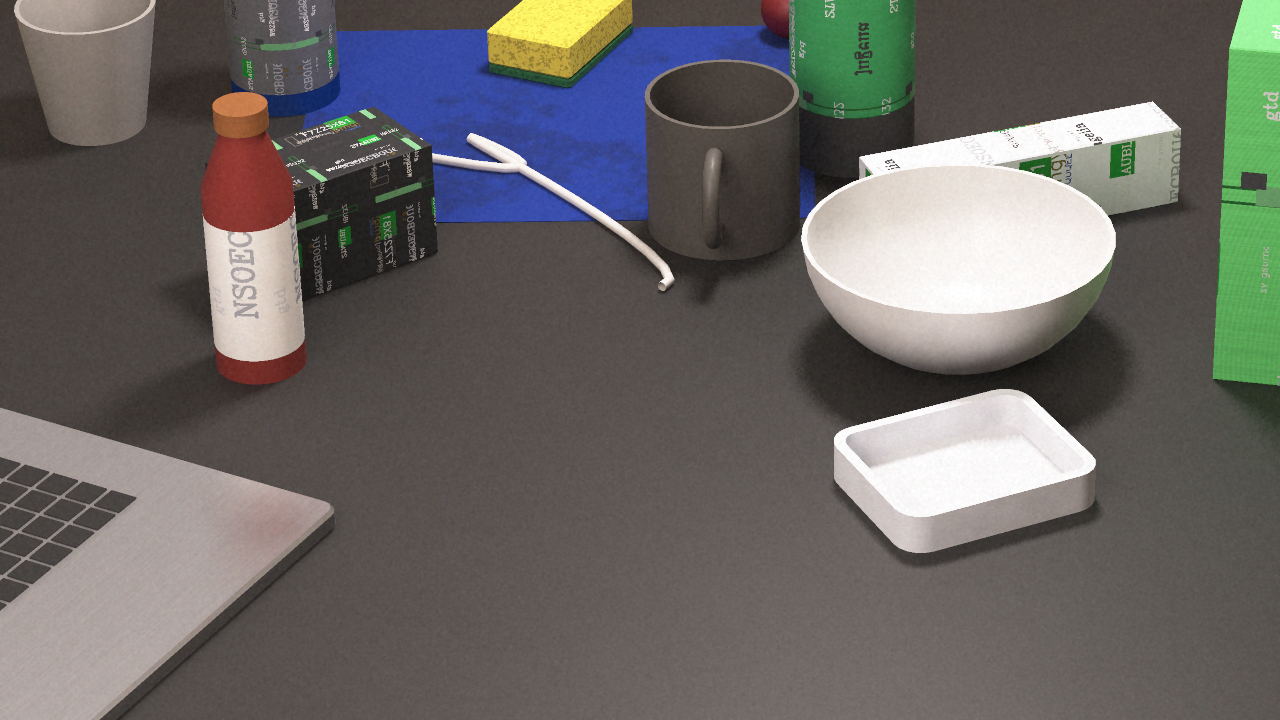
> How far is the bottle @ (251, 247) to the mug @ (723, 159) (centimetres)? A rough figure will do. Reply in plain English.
Close to 29 cm.
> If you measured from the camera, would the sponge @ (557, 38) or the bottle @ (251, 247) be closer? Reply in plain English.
It looks like the bottle is nearer.
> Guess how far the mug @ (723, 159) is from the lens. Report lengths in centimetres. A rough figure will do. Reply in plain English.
Depth: 239 cm.
